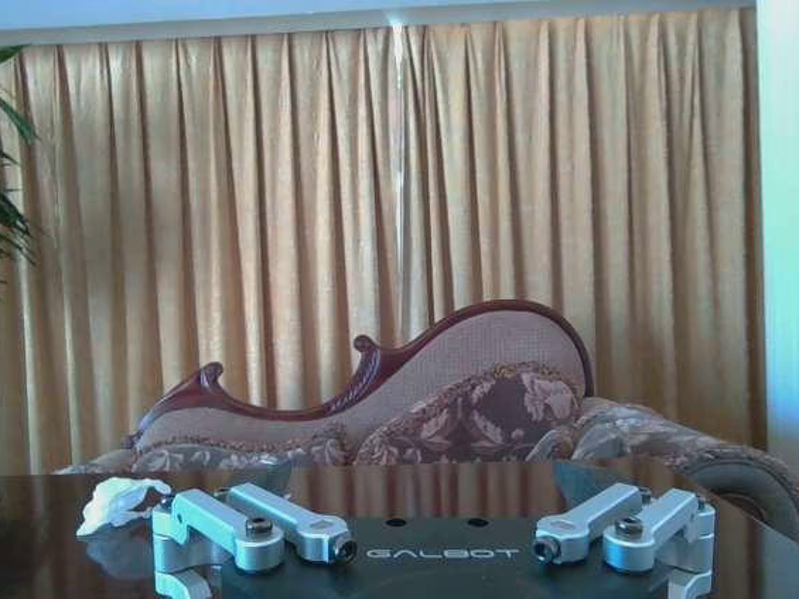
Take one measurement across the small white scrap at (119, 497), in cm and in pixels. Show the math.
Physical size ≈ 5.0 cm
Edge pixels: (114, 478), (126, 522)
Apparent size = √((126 - 114)² + (522 - 478)²) = 46 px
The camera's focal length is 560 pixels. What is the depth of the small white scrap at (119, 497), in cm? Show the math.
Distance = focal length · physical size / apparent size = 560 · 5.0 / 46 = 60.9 cm
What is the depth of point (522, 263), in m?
2.57
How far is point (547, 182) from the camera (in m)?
2.55
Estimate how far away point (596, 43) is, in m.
2.52
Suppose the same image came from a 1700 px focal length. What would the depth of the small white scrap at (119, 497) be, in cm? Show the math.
Distance = focal length · physical size / apparent size = 1700 · 5.0 / 46 = 184.8 cm
